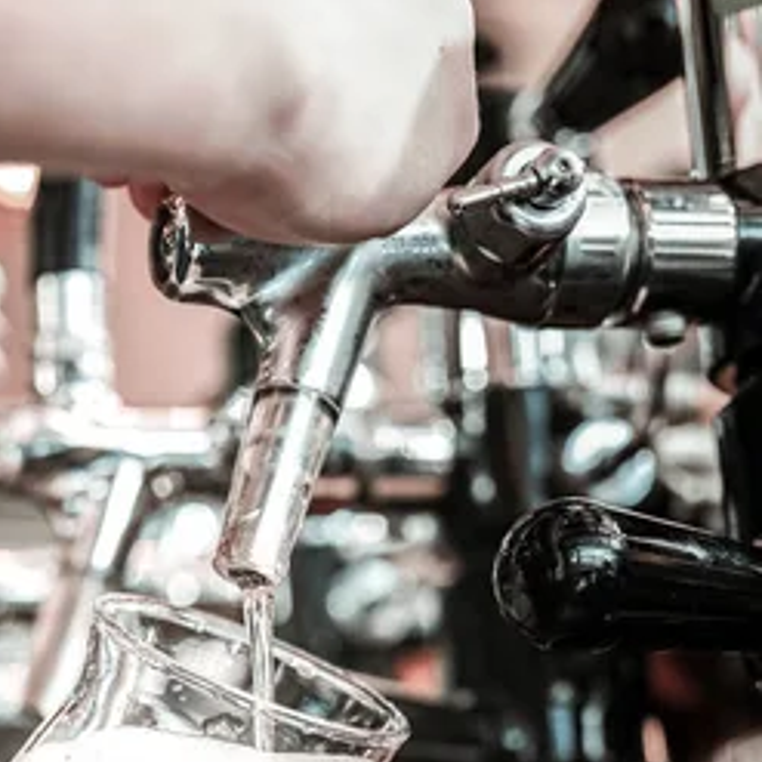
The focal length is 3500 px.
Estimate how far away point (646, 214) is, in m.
0.664
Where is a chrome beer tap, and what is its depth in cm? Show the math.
Position in the image: (458, 266)
Opposite edges: (260, 371), (723, 192)
Size in pixels = sqrt((723 - 260)**2 + (371 - 192)**2) = 496 px
True size ~ 9.0 cm
Depth = focal length * true size / size in pixels = 3500 * 9.0 / 496 = 63.5 cm
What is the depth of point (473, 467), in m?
0.861
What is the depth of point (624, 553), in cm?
61.8
